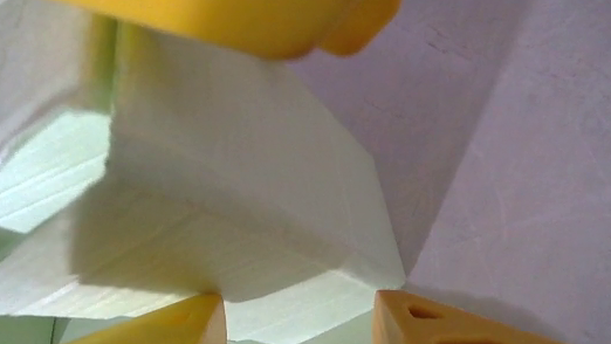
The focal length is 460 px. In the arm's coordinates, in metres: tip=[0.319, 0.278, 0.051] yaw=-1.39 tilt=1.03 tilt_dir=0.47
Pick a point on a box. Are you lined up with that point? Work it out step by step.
Box: pixel (239, 180)
Where the gripper would land, going straight down: (361, 338)
Offset right in the picture ≈ 0.008 m (measured in the arm's xy plane; from this camera angle, the point appears left of the landing spot)
Offset up in the picture ≈ 0.015 m
Picture right, in the arm's axes = (cos(yaw), sin(yaw)) = (cos(-1.39), sin(-1.39)) = (0.180, -0.984)
Picture up, in the arm's axes = (-sin(yaw), cos(yaw)) = (0.984, 0.180)
Move = offset right × picture right + offset up × picture up = 0.008 × (0.180, -0.984) + 0.015 × (0.984, 0.180) = (0.016, -0.005) m
New position = tip + move = (0.319, 0.278) + (0.016, -0.005) = (0.335, 0.273) m
Length of the move = √(0.016² + (-0.005)²) = 0.017 m
Lined up (within 0.02 m)? 0.017 < 0.02, so yes
